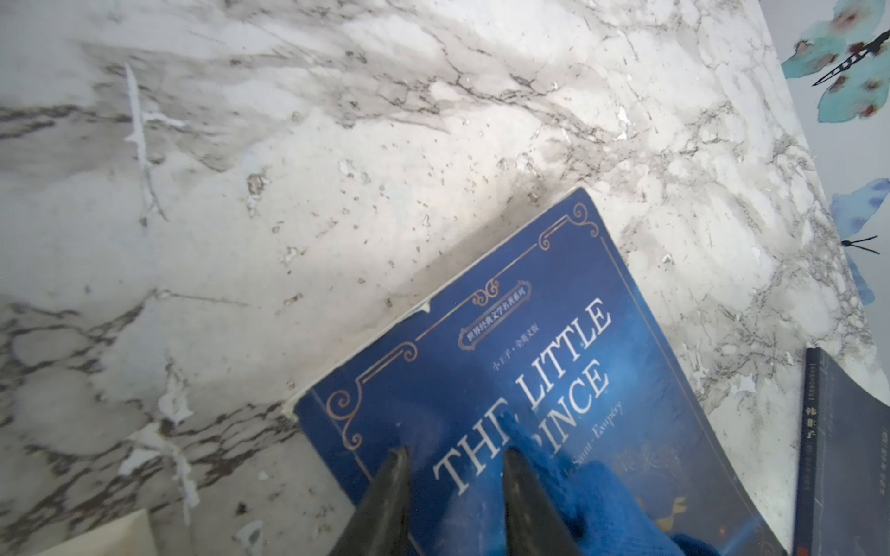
In the left-right direction, the navy book located at (536, 340) is displaced from the claw by 33 millimetres to the right.
From the end effector fingertips to the limp blue cloth located at (610, 526) it is 59 millimetres.
The gripper's remaining advance to be level with the navy book located at (536, 340) is 33 millimetres.
